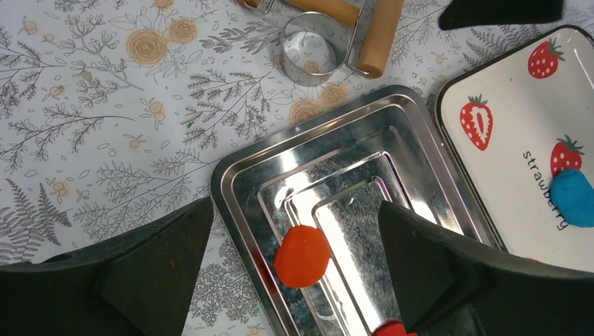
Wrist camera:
Out of the strawberry tray at <514, 108> and the rolling pin at <378, 56>, which is farther from where the gripper's fingertips are?
Answer:
strawberry tray
Does the claw lie to the right of the metal tray at <312, 178> here? (Y/N)
Answer:
N
Direction in the image for moving the strawberry tray at <514, 108> to the metal tray at <312, 178>? Answer up or down.
Answer:
down
